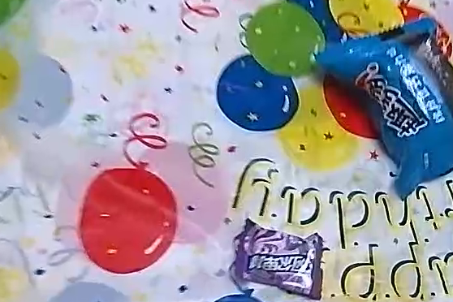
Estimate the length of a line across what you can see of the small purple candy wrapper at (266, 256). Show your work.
Actual size ≈ 3.8 cm
Endpoints: (235, 250), (321, 268)
Size in the image = √((321 - 235)² + (268 - 250)²) = 88 px
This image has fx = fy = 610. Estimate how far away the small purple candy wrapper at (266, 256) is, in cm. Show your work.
Depth = focal length · actual size / size in the image = 610 · 3.8 / 88 = 26.3 cm
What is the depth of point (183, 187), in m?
0.270
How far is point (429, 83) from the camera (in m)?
0.264
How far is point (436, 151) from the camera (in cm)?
26.7
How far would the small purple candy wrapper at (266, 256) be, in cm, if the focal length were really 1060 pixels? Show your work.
Depth = focal length · actual size / size in the image = 1060 · 3.8 / 88 = 45.8 cm
